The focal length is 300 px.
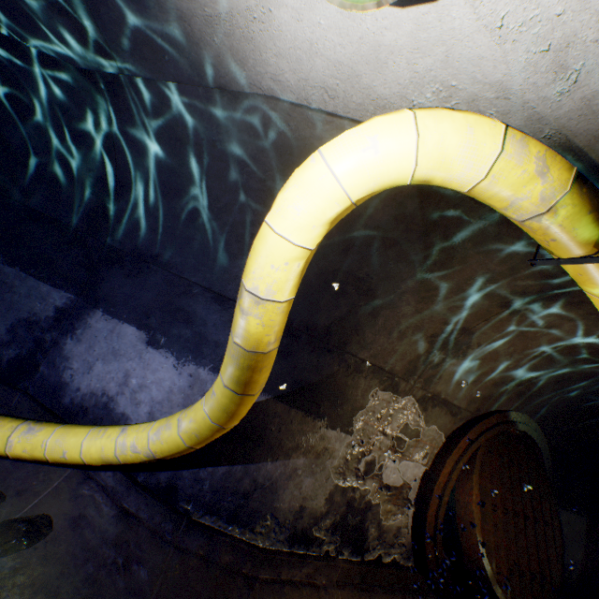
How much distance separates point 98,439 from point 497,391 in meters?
5.53

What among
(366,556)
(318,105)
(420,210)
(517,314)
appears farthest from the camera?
(366,556)

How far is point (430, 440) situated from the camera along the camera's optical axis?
4.54 metres

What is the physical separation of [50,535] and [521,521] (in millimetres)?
6294

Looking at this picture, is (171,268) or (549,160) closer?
(549,160)

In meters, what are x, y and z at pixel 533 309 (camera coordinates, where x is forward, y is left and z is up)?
(3.52, -2.75, -0.12)

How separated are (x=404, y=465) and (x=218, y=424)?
3.06 meters

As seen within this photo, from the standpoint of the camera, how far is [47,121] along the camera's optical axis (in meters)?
4.13

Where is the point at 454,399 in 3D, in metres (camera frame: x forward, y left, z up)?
(4.54, -2.35, -1.51)

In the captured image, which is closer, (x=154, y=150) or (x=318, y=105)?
(x=318, y=105)

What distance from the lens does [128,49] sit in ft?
8.42

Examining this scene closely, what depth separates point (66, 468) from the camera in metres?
3.77

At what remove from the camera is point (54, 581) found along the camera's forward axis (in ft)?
9.02

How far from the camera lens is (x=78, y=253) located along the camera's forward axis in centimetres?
470

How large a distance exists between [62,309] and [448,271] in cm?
549

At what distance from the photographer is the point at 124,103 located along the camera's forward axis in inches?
136

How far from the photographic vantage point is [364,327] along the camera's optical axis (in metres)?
3.69

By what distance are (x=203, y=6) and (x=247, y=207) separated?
1.78 metres

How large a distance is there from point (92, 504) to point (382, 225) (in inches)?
178

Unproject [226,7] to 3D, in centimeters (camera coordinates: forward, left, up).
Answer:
(182, 44, 178)

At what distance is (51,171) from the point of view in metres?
4.52

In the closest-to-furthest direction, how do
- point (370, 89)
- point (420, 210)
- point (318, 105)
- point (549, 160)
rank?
point (549, 160) → point (370, 89) → point (318, 105) → point (420, 210)
